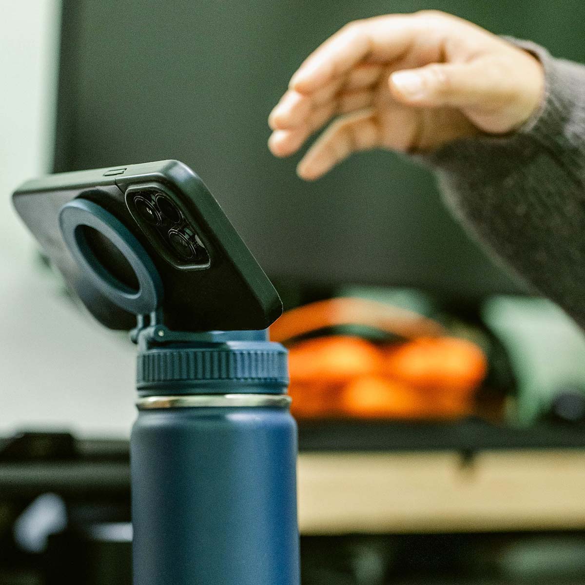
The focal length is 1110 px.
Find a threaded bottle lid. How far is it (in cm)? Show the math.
Location: (214, 368)
Endpoints: (137, 370), (287, 365)
Apparent span = √((287 - 137)² + (370 - 365)²) = 150 px
Real span ≈ 6.3 cm
Distance from the camera = focal length · real span / apparent span = 1110 · 6.3 / 150 = 46.6 cm
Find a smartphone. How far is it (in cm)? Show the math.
Location: (166, 240)
Endpoints: (24, 184), (281, 307)
Apparent span = √((281 - 24)² + (307 - 184)²) = 285 px
Real span ≈ 11.7 cm
Distance from the camera = focal length · real span / apparent span = 1110 · 11.7 / 285 = 45.6 cm
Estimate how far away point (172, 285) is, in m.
0.473
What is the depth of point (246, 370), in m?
0.466
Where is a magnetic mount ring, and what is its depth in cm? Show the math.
Location: (123, 243)
Endpoints: (67, 203), (155, 309)
Apparent span = √((155 - 67)² + (309 - 203)²) = 138 px
Real span ≈ 5.9 cm
Distance from the camera = focal length · real span / apparent span = 1110 · 5.9 / 138 = 47.5 cm
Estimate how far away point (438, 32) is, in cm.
68.7
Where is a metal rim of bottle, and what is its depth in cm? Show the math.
Location: (213, 400)
Endpoints: (136, 401), (289, 399)
Apparent span = √((289 - 136)² + (401 - 399)²) = 153 px
Real span ≈ 6.4 cm
Distance from the camera = focal length · real span / apparent span = 1110 · 6.4 / 153 = 46.4 cm
